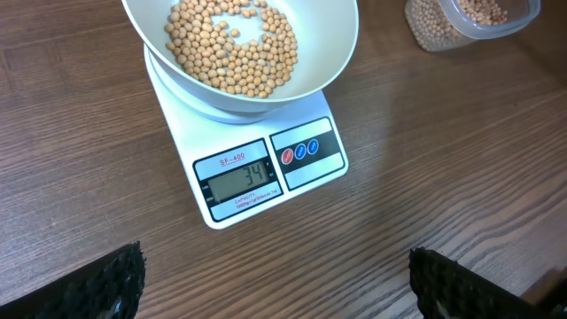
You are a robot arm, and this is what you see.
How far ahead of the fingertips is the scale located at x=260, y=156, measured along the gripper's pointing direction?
~166 mm

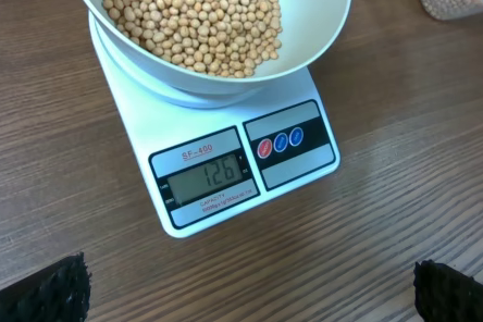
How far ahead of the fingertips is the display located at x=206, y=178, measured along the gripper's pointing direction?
~149 mm

